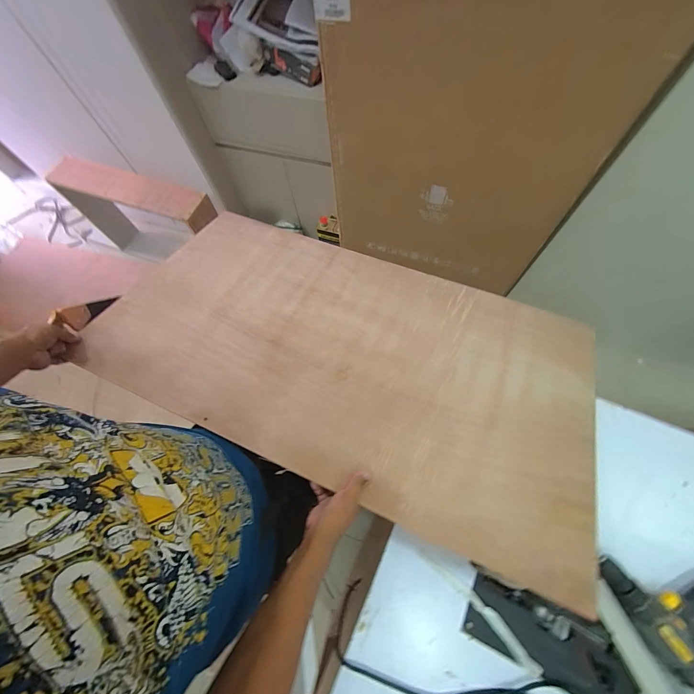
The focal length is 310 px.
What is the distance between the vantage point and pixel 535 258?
3.556ft

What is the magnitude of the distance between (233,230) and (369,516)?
4.123ft

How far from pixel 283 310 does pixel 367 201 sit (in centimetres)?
64.7

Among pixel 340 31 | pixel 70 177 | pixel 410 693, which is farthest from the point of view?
pixel 70 177

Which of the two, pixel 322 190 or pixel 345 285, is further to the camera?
pixel 322 190

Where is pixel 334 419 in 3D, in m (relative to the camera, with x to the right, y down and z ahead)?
(-0.025, 0.145, 0.617)

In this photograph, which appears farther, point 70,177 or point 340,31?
point 70,177

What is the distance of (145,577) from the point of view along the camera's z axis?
0.197 metres

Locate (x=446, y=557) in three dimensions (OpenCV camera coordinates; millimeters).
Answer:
(186, 394, 574)

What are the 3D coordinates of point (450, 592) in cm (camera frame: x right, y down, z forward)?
(18.8, 44.7, 56.1)

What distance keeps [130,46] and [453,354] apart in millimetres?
1417

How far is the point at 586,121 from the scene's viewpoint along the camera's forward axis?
72.1 centimetres

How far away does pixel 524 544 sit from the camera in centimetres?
50.9

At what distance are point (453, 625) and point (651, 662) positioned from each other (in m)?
0.307

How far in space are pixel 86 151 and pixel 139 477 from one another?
6.289 feet

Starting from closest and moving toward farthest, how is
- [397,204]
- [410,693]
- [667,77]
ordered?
1. [410,693]
2. [667,77]
3. [397,204]

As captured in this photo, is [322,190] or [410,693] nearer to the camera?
[410,693]

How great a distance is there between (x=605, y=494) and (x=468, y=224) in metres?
0.906

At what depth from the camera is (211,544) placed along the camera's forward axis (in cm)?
29.3

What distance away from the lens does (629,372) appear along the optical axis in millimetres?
1546

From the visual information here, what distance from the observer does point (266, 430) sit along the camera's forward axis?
0.602 m

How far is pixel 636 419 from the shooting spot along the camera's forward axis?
651mm

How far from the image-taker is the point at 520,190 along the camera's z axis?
959 millimetres
